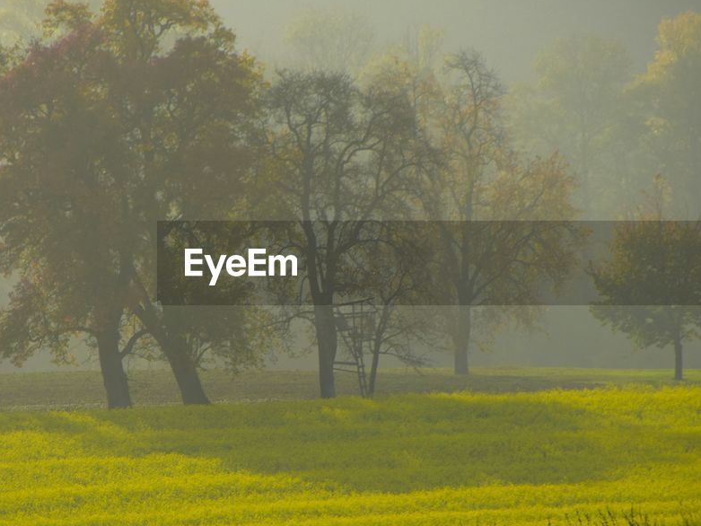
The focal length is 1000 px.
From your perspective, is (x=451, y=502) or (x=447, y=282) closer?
(x=451, y=502)

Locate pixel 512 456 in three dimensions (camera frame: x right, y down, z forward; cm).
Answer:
(500, 596, 3094)

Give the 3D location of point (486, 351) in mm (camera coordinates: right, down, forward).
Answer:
(8515, 5522, 62697)

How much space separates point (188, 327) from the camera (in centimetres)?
4099

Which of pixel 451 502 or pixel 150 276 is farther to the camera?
pixel 150 276

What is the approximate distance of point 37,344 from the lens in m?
42.6

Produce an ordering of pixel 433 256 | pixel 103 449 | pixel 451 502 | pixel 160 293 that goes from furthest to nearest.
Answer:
pixel 433 256 → pixel 160 293 → pixel 103 449 → pixel 451 502

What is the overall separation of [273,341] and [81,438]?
1370 cm

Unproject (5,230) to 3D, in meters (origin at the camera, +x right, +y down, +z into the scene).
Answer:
(-14.31, -1.36, 41.24)

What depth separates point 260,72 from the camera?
1776 inches

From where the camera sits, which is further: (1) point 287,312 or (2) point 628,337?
(2) point 628,337

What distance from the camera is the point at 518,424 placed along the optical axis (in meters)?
34.7

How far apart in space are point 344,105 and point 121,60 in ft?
32.1

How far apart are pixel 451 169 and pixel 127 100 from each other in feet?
56.6

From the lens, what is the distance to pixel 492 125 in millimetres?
57964

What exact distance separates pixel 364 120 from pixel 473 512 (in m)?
23.9

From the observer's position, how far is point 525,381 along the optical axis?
52709 millimetres

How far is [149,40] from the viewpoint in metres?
43.4

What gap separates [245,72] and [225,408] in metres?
14.8

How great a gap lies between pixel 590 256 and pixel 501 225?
2966 centimetres

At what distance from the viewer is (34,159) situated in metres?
40.8

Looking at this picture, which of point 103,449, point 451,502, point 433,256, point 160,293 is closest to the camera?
point 451,502

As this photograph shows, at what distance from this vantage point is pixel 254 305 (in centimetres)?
4327
